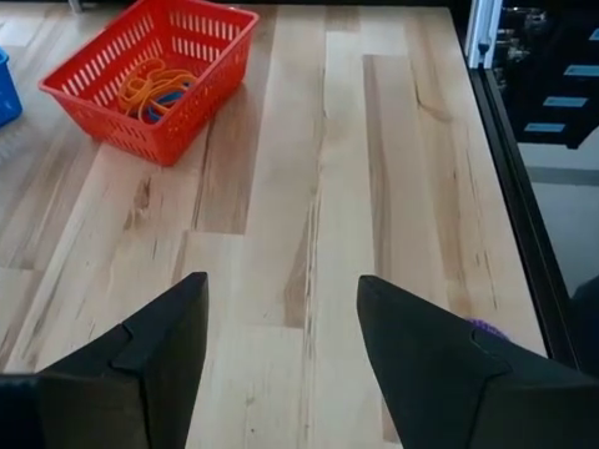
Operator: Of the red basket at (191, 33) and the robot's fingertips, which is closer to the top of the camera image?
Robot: The red basket at (191, 33) is nearer the top of the camera image than the robot's fingertips.
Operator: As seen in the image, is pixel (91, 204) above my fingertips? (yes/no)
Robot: Yes.
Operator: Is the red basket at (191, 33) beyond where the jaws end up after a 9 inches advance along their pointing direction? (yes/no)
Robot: Yes
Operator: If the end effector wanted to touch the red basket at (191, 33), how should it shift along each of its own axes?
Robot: It's 63 millimeters left, 99 millimeters up and 325 millimeters forward in the gripper's frame.
